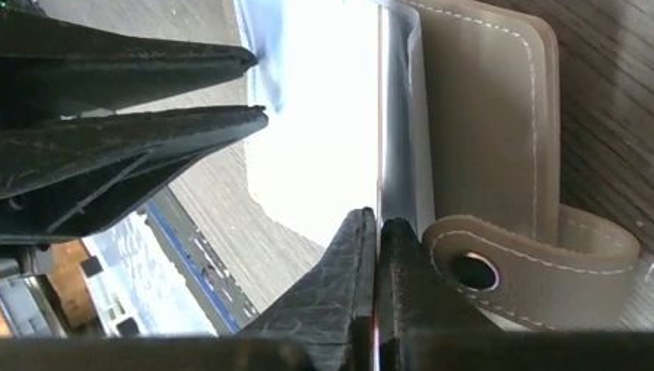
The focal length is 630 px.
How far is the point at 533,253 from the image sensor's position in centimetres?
12.6

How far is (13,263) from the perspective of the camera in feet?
0.727

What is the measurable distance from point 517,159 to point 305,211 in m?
0.113

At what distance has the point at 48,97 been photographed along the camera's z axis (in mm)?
206

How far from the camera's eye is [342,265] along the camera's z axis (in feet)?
0.361

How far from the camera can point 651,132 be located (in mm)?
111

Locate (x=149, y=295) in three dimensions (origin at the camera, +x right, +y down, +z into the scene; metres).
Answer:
(-0.184, 0.115, 0.693)

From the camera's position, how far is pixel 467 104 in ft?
0.471

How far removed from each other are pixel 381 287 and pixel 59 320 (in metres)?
4.226

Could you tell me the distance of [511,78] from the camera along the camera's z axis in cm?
13.0

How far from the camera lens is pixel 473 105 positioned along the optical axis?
0.468 ft

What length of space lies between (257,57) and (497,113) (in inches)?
4.17

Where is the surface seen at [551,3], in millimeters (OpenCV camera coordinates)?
(44, -35, 118)

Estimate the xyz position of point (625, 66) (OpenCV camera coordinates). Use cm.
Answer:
(5.5, -2.2, 11.0)

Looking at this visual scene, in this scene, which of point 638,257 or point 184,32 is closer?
point 638,257

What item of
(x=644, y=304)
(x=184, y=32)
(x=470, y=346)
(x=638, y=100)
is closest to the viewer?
(x=470, y=346)

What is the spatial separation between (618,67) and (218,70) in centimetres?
13.8

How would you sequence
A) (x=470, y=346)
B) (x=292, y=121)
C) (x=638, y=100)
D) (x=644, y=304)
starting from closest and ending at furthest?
1. (x=470, y=346)
2. (x=638, y=100)
3. (x=644, y=304)
4. (x=292, y=121)

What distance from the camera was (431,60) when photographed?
148mm

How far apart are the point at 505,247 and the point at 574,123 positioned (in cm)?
2.9

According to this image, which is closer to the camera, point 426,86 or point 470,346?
point 470,346

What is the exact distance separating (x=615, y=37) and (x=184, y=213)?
0.363 m
